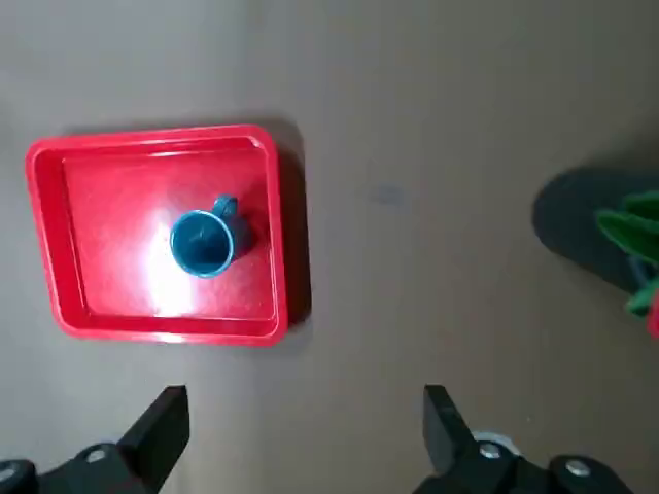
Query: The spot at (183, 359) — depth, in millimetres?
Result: about 551 millimetres
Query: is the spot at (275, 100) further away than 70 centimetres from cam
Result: no
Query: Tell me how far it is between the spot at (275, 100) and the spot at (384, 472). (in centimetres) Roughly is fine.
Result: about 50 centimetres
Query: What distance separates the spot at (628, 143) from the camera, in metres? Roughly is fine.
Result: about 0.41 metres
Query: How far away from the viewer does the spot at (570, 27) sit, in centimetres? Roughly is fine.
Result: about 39 centimetres
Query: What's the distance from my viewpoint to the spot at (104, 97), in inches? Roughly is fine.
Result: about 19 inches
